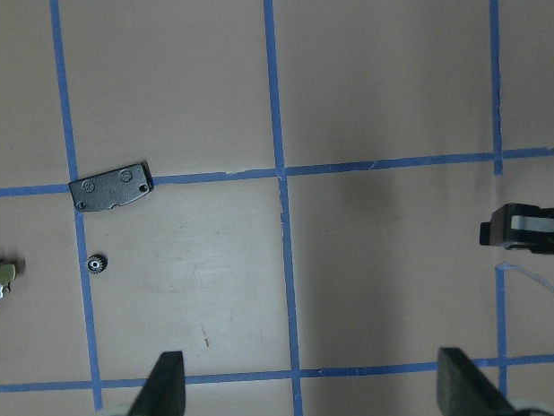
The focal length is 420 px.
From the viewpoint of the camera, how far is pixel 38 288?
49.3 cm

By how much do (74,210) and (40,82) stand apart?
0.494ft

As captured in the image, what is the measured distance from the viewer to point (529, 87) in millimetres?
457

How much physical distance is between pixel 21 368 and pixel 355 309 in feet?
1.345

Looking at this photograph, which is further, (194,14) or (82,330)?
(82,330)

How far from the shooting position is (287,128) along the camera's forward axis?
46.8 centimetres

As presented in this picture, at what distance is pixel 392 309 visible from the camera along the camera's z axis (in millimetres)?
483

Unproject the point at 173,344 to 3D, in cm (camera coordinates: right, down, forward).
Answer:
(-12.3, 16.3, 49.4)

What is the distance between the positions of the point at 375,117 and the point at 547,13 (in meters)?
0.214

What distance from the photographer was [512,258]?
1.553ft

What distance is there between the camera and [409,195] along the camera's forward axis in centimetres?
47.1

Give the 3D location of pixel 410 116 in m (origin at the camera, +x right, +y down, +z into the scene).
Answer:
(0.148, -0.102, 0.463)

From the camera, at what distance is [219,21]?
1.510 ft

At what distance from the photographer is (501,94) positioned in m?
0.458

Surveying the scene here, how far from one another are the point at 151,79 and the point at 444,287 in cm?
40.9

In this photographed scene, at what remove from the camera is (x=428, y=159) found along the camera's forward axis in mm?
467

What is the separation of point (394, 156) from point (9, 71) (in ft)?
1.472

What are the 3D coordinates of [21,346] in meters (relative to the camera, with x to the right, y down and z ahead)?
(-0.308, 0.168, 0.500)

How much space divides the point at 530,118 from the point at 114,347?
1.789 feet

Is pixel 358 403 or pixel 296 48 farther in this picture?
pixel 358 403
